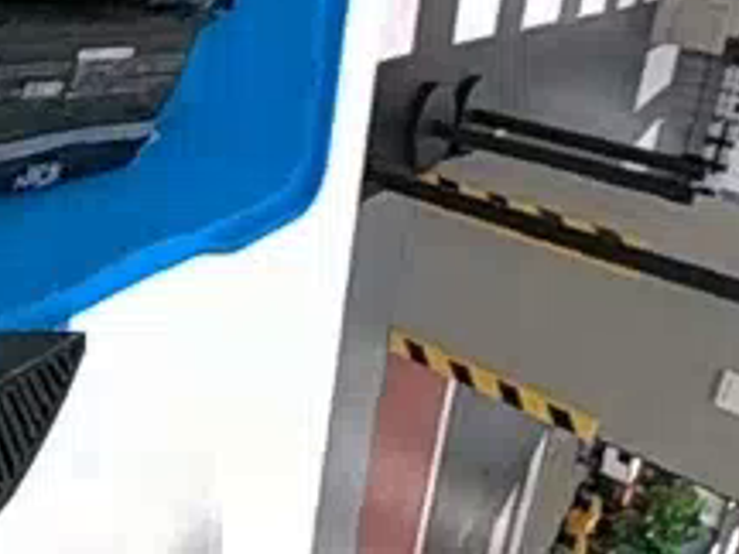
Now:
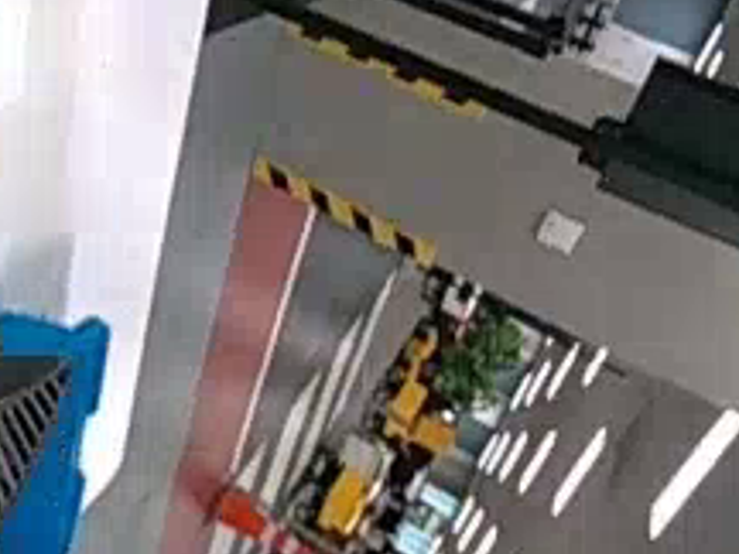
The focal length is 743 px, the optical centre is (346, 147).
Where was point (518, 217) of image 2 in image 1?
[691, 382]
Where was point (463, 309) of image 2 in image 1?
[627, 471]
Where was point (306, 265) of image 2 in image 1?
[450, 440]
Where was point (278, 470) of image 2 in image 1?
out of view
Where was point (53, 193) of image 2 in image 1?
[203, 483]
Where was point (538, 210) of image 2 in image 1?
[712, 371]
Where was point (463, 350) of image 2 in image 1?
[634, 517]
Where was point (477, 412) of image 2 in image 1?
out of view
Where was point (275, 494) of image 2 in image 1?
out of view
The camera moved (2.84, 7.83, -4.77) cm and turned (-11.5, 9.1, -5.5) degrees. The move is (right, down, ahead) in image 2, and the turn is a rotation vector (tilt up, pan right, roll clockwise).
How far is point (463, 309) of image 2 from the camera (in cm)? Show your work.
Same point in image 1: (627, 471)
Lens distortion: small
Corrected for the turn = (627, 471) rotated by (11.5, -9.1, 5.5) degrees = (464, 313)
Parallax in y = 313 - 309 = 4 px, too small to triangulate
Estimated depth: about 1011.0 cm
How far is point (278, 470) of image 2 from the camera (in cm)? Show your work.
Same point in image 1: out of view, so can't triangulate
Estimated depth: about 623.8 cm
